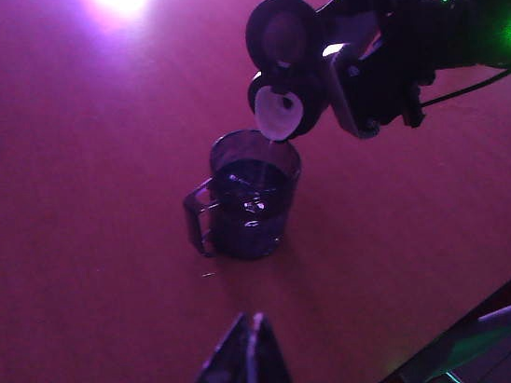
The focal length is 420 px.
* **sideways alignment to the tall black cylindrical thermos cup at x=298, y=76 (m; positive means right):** +0.013
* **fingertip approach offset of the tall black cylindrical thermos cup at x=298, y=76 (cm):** 24.7
